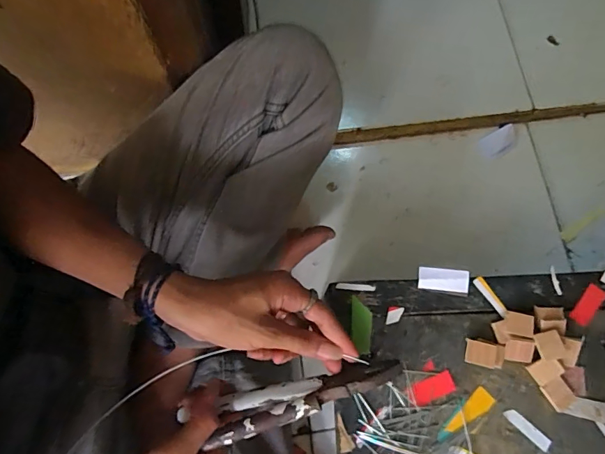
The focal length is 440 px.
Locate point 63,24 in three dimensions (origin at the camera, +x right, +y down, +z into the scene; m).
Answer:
(-0.208, -0.177, 0.382)

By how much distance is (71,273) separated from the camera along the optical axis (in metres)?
0.381

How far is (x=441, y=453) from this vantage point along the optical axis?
0.368 meters

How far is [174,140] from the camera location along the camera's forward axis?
1.474 ft

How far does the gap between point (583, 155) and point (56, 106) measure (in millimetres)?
718

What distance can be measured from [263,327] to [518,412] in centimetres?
23.3

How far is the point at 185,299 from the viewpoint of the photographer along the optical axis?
1.129 feet

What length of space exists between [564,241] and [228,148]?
0.498 m

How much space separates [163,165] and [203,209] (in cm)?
6.2

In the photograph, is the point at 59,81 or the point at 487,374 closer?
the point at 487,374

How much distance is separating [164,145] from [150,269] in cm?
15.8

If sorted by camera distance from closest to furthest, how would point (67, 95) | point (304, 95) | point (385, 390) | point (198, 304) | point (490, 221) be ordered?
point (198, 304) < point (385, 390) < point (304, 95) < point (67, 95) < point (490, 221)

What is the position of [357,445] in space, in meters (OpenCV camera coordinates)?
(0.046, 0.185, 0.371)

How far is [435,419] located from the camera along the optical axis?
1.228 feet

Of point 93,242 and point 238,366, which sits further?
point 238,366

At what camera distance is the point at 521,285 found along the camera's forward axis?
0.408 metres

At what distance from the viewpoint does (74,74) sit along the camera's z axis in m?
0.447

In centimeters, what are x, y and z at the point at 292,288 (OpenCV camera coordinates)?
(-0.8, 5.1, 36.6)

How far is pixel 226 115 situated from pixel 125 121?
19.3cm

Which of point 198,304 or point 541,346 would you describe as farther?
point 541,346

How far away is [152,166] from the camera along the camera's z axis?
45.9 centimetres

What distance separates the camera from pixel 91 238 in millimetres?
356

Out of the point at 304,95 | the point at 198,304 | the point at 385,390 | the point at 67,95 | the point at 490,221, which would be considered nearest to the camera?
the point at 198,304
